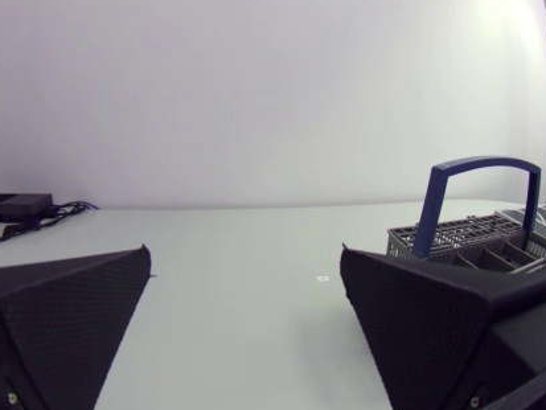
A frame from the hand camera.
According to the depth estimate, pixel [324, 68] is 73.8 centimetres from the camera.
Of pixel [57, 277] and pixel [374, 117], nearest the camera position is pixel [57, 277].
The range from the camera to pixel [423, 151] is 85.0 centimetres.
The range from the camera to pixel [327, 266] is 50.6 centimetres.
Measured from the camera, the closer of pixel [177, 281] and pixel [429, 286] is pixel [429, 286].
